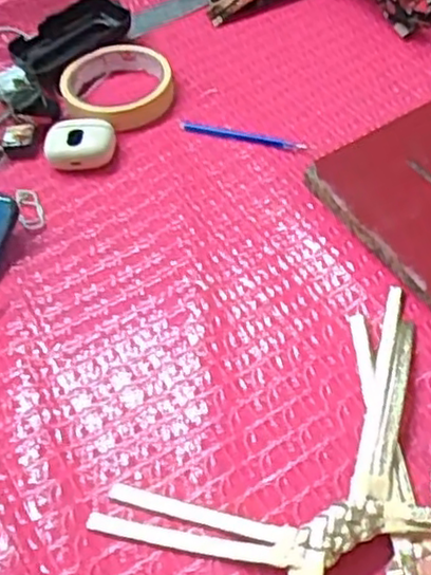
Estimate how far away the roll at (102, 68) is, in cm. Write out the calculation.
Edges: (58, 88), (175, 88)
Physical span ≈ 9.6 cm
Apparent span = 175 - 58 = 117 px
Focal length ≈ 740 px
Depth = focal length * physical span / apparent span = 740 * 9.6 / 117 = 60.7 cm
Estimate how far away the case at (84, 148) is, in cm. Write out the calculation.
Edges: (42, 145), (117, 145)
Physical span ≈ 5.7 cm
Apparent span = 117 - 42 = 75 px
Depth = focal length * physical span / apparent span = 740 * 5.7 / 75 = 56.2 cm
